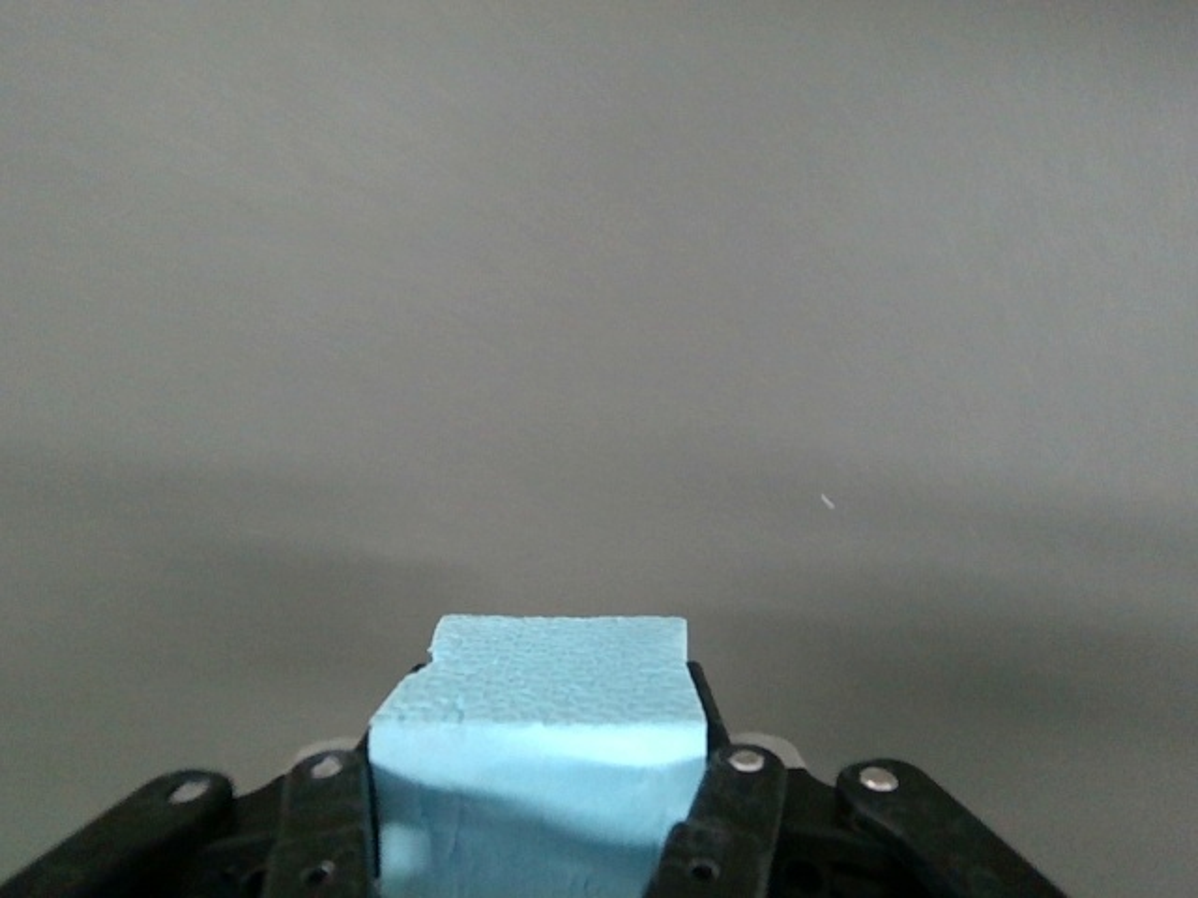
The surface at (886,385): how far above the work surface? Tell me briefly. It's 0.0cm up.
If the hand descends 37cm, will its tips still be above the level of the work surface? No
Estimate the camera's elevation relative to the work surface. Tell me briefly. It's 35.8cm up.
